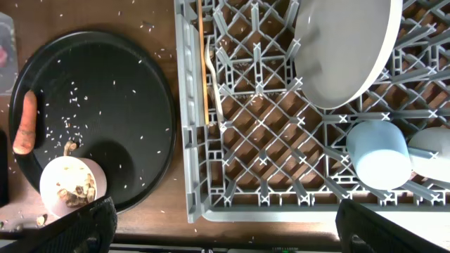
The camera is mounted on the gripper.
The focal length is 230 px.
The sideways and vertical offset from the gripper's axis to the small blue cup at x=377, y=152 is 7.5 inches right and 3.0 inches down.
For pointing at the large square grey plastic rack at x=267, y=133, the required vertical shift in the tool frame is down.
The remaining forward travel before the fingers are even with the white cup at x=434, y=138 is 8.3 inches.
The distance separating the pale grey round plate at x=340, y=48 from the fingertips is 10.9 inches.
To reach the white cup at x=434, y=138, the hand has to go right.
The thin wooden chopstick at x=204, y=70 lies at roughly 15.5 inches from the camera.
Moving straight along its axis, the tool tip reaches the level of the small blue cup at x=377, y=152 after 6.8 inches.
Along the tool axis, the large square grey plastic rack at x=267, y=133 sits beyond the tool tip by 11.4 inches.
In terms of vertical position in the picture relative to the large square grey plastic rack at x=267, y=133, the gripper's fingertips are further down.
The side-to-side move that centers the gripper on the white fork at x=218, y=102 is 0.4 inches left.
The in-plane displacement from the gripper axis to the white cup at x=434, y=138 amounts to 11.6 inches right and 3.0 inches down.
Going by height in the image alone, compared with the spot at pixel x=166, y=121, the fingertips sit lower.
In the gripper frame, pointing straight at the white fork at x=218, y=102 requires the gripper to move down.
